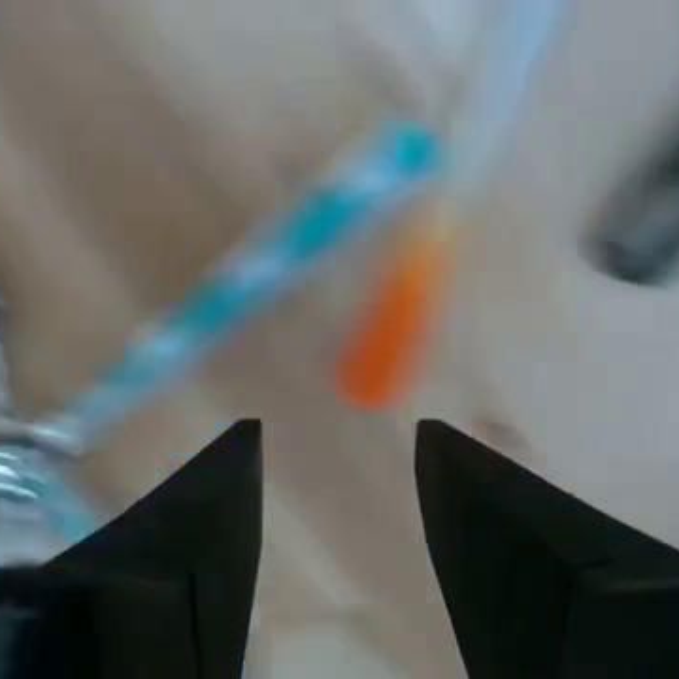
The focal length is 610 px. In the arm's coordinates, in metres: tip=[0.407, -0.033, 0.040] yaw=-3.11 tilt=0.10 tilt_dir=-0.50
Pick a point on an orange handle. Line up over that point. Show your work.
Orange handle: at (387, 340)
Where the gripper would land: (340, 369)
Offset right in the picture ≈ 0.010 m
Offset up in the picture ≈ 0.008 m
Picture right, in the arm's axes = (cos(yaw), sin(yaw)) = (cos(-3.11), sin(-3.11)) = (-1.000, -0.032)
Picture up, in the arm's axes = (-sin(yaw), cos(yaw)) = (0.032, -1.000)
Move = offset right * picture right + offset up * picture up = 0.010 * (-1.000, -0.032) + 0.008 * (0.032, -1.000) = (-0.010, -0.008) m
Target = tip + move = (0.407, -0.033) + (-0.010, -0.008) = (0.397, -0.041) m
Distance to move = sqrt((-0.010)^2 + (-0.008)^2) = 0.013 m
Lined up before the move (within 0.02 m)? 0.013 < 0.02, so yes
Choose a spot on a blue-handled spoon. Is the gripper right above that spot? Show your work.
Blue-handled spoon: at (295, 264)
Where the gripper would land: (340, 369)
Offset right in the picture ≈ -0.011 m
Offset up in the picture ≈ 0.026 m
Picture right, in the arm's axes = (cos(yaw), sin(yaw)) = (cos(-3.11), sin(-3.11)) = (-1.000, -0.032)
Picture up, in the arm's axes = (-sin(yaw), cos(yaw)) = (0.032, -1.000)
Move = offset right * picture right + offset up * picture up = -0.011 * (-1.000, -0.032) + 0.026 * (0.032, -1.000) = (0.012, -0.026) m
Target = tip + move = (0.407, -0.033) + (0.012, -0.026) = (0.419, -0.059) m
Distance to move = sqrt(0.012^2 + (-0.026)^2) = 0.029 m
Lined up (within 0.02 m)? 0.029 >= 0.02, so no
